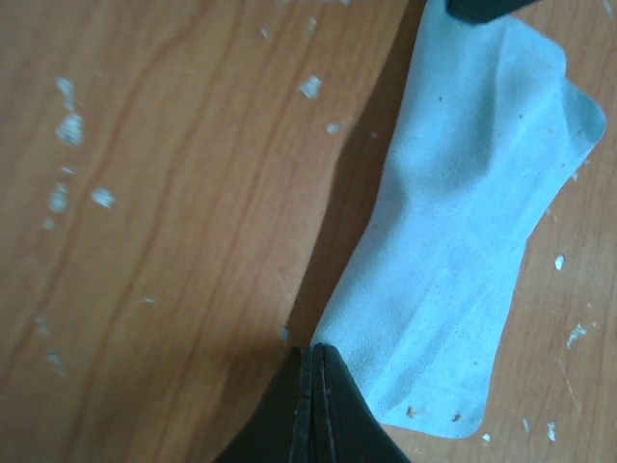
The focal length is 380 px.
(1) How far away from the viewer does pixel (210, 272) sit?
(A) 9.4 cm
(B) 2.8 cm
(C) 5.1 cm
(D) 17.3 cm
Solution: A
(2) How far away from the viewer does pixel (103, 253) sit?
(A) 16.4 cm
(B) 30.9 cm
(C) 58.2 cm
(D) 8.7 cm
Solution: D
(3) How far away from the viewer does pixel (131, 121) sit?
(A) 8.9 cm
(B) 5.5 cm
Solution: A
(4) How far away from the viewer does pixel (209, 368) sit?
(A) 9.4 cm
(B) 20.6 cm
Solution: A
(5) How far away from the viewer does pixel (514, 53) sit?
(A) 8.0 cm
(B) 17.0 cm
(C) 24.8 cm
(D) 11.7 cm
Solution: D
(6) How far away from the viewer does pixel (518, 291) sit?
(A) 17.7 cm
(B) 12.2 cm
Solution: B
